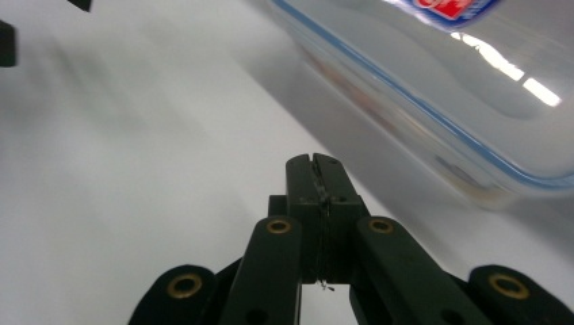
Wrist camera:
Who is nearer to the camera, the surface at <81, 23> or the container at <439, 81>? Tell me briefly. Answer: The container at <439, 81>, by the look of it.
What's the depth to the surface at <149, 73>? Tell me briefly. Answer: 24 cm, roughly.
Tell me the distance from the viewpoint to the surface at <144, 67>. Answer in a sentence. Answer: The camera is 24 cm from the surface at <144, 67>.
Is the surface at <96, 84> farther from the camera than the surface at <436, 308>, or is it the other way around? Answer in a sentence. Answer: It would be the surface at <96, 84>.
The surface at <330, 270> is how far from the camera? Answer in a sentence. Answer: The depth is 8 cm.
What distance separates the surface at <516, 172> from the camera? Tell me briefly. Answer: Around 17 cm.
